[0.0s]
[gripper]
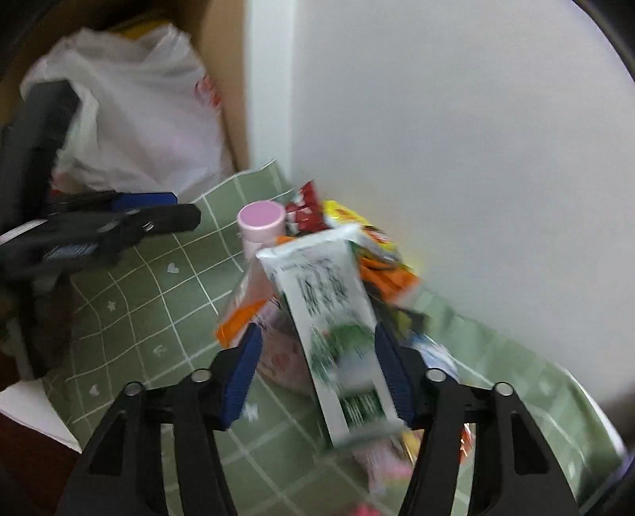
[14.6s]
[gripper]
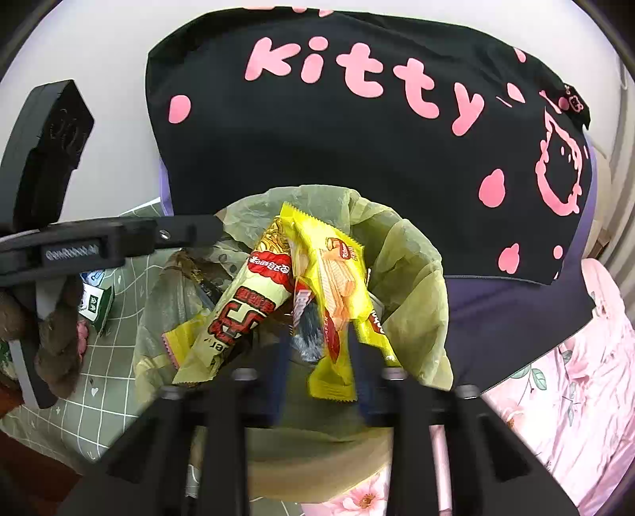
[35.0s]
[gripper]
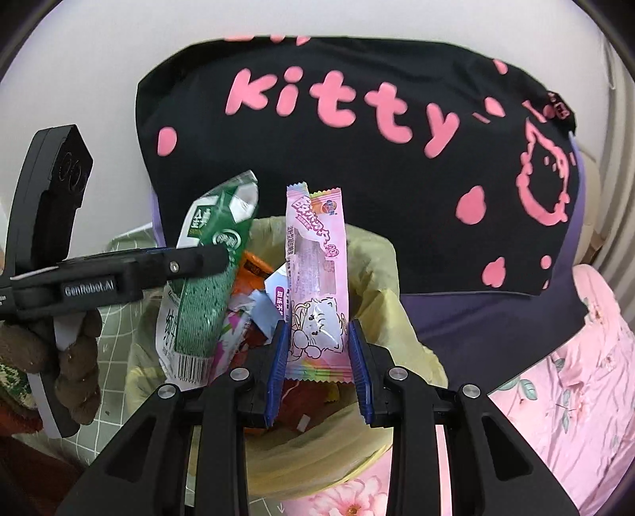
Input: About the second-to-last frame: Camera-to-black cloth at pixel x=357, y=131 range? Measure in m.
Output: 0.217 m
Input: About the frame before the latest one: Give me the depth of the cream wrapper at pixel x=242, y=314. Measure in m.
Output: 0.134 m
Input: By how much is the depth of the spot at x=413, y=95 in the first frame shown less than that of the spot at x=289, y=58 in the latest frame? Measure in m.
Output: 0.063 m
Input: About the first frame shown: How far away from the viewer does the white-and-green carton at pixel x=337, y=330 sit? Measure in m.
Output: 0.152 m
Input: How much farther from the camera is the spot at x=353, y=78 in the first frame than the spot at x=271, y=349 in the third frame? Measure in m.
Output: 0.085 m
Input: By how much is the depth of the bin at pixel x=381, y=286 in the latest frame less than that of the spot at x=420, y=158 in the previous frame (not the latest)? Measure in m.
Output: 0.075 m
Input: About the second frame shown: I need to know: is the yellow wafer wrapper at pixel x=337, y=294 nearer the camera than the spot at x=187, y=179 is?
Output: yes
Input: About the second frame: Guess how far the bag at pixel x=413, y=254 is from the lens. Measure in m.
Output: 0.156 m
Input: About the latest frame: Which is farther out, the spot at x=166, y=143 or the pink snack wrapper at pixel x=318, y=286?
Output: the spot at x=166, y=143
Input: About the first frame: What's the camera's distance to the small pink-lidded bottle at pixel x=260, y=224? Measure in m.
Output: 0.229 m
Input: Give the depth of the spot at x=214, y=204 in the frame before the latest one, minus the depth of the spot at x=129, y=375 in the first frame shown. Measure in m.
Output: 0.081 m
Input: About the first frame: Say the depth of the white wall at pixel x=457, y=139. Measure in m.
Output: 0.146 m
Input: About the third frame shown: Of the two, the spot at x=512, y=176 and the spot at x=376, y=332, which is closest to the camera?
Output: the spot at x=376, y=332
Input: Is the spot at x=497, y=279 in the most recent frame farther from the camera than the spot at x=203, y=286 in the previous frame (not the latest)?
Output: yes
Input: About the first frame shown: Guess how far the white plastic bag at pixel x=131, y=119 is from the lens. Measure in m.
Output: 0.152 m
